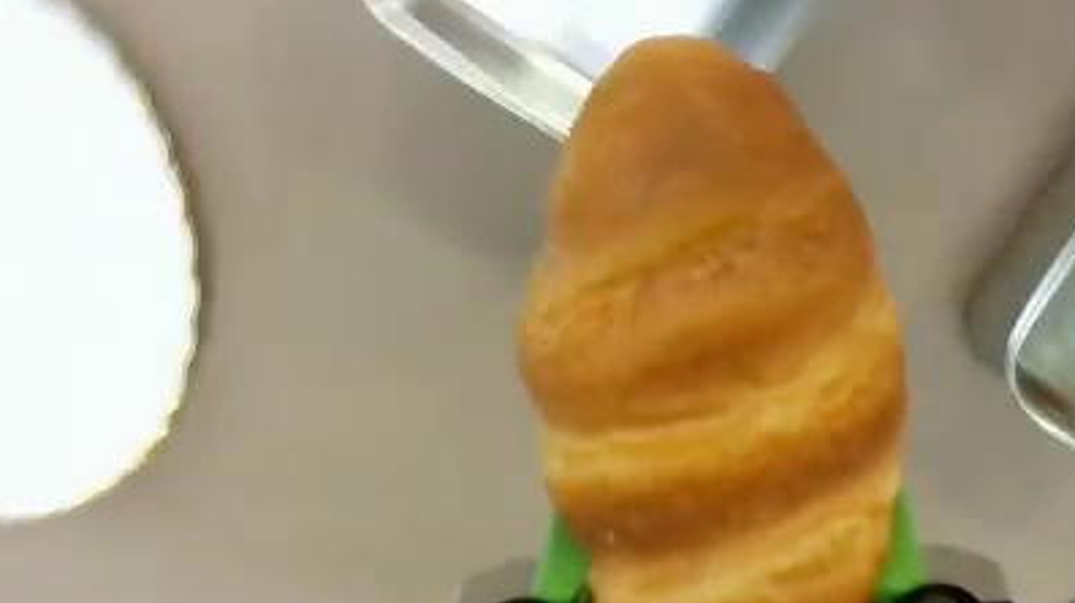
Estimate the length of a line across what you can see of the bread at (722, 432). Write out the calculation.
Physical span ≈ 4.2 cm
Endpoints: (545, 417), (899, 448)
Span in pixels = √((899 - 545)² + (448 - 417)²) = 355 px
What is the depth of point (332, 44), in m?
0.326
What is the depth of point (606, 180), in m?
0.108
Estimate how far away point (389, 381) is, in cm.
36.3
